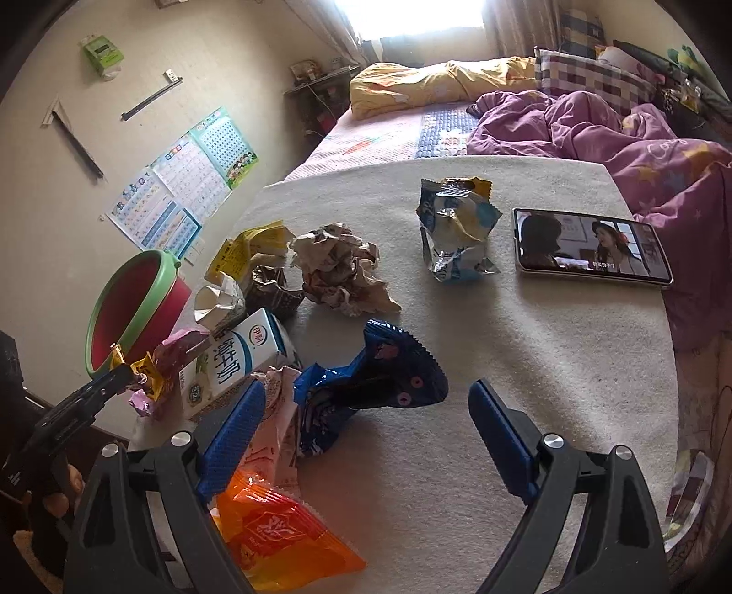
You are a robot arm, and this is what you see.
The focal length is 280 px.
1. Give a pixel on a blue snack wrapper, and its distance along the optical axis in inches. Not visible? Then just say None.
(x=380, y=379), 5.9 inches
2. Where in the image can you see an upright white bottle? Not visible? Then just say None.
None
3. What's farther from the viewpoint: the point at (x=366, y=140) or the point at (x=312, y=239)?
point at (x=366, y=140)
